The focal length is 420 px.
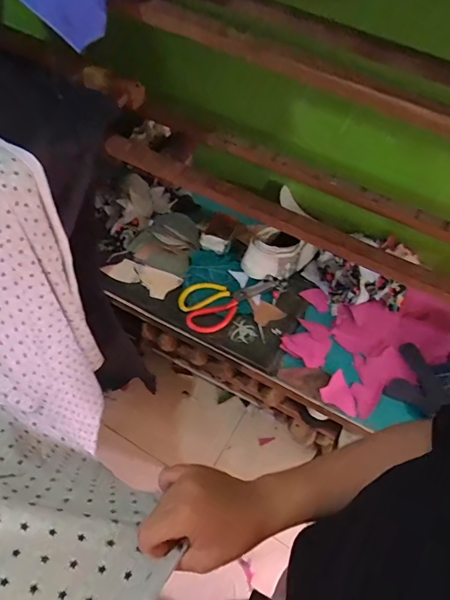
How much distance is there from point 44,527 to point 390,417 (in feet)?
2.04

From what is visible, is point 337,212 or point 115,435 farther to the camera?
point 115,435

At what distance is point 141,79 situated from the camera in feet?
3.18

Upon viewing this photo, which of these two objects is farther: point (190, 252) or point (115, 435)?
point (115, 435)

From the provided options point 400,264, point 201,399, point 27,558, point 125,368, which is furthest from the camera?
point 201,399

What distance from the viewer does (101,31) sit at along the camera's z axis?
565 mm

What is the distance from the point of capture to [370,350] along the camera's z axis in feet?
2.83

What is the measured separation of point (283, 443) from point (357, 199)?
0.86m

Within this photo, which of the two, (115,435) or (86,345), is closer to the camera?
(86,345)

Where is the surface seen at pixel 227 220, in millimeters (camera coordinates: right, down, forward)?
(6, -193, 1024)

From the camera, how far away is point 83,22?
1.807 feet

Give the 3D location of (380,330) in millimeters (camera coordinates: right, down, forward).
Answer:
(332, 65, 895)

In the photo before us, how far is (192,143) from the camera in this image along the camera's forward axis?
101.3 cm

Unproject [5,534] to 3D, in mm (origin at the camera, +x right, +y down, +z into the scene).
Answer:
(-183, 194, 349)

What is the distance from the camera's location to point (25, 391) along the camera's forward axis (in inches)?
25.73

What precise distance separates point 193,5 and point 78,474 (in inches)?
29.79

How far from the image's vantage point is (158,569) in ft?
1.10

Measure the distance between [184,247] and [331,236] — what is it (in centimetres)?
34.9

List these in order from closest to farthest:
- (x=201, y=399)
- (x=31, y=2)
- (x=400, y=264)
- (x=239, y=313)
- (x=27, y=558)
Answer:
(x=27, y=558) → (x=31, y=2) → (x=400, y=264) → (x=239, y=313) → (x=201, y=399)

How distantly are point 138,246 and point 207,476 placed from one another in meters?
0.62

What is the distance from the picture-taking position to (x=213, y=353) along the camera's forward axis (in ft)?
2.79

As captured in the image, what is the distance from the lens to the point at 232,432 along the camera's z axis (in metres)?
1.35

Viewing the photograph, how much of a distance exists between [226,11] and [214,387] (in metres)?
1.07
